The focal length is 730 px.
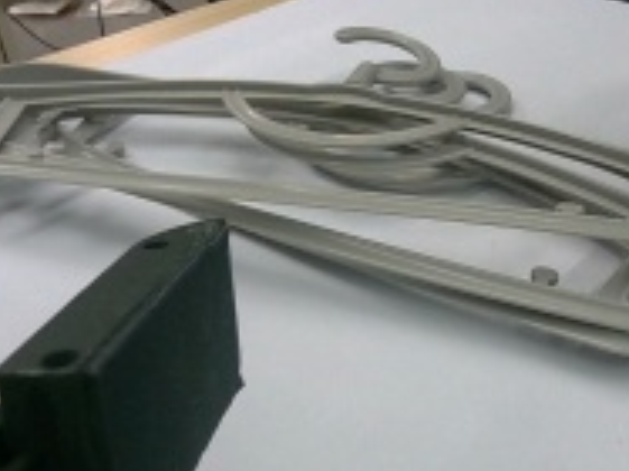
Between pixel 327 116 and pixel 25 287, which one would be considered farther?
pixel 327 116

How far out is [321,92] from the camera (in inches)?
14.20

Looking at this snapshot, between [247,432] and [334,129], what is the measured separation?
17.6 centimetres

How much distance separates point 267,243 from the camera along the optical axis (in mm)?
319

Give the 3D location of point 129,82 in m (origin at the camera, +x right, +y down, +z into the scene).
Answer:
(-0.095, -0.081, 0.406)

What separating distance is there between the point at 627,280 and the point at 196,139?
0.236 meters

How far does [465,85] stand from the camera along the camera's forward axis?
1.381 ft

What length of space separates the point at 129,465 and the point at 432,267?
210 mm

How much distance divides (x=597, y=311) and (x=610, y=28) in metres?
0.331

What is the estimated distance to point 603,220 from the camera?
26.1 cm

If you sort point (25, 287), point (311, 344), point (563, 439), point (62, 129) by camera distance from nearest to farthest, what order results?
point (563, 439), point (311, 344), point (25, 287), point (62, 129)

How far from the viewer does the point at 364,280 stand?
0.294 m

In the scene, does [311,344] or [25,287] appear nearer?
[311,344]

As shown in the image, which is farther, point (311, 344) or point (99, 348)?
point (311, 344)

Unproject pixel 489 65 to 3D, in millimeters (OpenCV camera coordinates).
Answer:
(113, -110, 459)

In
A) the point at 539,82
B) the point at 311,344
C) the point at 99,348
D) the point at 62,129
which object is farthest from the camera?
the point at 539,82

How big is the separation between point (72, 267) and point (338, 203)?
0.110m

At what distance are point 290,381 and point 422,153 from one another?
13.8cm

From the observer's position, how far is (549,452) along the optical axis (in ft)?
0.716

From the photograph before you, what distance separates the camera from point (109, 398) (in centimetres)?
7.1

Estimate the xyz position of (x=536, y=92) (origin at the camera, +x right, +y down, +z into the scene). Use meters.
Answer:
(0.134, -0.087, 0.423)

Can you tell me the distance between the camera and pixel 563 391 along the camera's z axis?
236 mm

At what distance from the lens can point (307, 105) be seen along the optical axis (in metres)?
0.367
